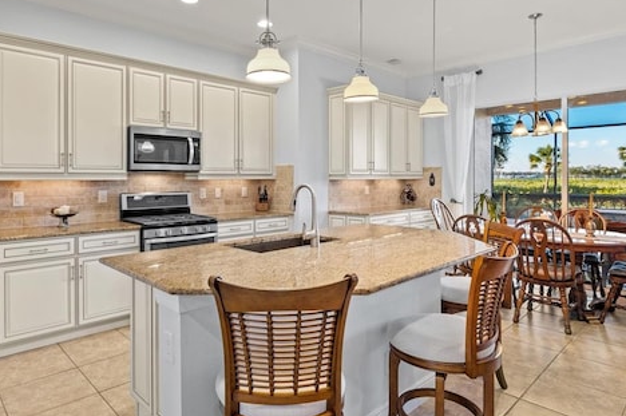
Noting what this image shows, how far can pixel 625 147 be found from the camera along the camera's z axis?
5131 mm

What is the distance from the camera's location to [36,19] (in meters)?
3.48

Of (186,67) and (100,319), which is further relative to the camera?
(186,67)

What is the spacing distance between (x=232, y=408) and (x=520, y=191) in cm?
548

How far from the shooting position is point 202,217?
4235mm

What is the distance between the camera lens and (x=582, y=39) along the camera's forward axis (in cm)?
486

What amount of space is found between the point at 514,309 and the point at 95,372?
3878 millimetres

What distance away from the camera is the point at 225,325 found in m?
1.38

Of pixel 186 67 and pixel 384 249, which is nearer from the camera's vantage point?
pixel 384 249

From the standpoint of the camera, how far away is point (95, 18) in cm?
383

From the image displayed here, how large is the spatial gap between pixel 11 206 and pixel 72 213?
20.1 inches

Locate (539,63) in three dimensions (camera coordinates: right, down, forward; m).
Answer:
(2.85, -1.83, 5.28)

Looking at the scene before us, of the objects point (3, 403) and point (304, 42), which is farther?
point (304, 42)

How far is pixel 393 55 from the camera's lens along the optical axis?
5.52m

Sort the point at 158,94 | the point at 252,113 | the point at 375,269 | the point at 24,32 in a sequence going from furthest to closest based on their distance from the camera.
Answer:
1. the point at 252,113
2. the point at 158,94
3. the point at 24,32
4. the point at 375,269

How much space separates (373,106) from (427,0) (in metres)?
1.78

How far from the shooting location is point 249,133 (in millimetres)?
4919

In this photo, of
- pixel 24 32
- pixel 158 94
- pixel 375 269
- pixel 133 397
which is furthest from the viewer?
pixel 158 94

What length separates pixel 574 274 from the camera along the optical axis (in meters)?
3.82

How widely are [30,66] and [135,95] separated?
902 millimetres

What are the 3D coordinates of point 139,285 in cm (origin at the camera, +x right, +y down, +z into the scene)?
(-88, 39, 210)

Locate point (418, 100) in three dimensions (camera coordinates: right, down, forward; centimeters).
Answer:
(161, -166, 640)

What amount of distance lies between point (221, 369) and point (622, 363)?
3.01 m
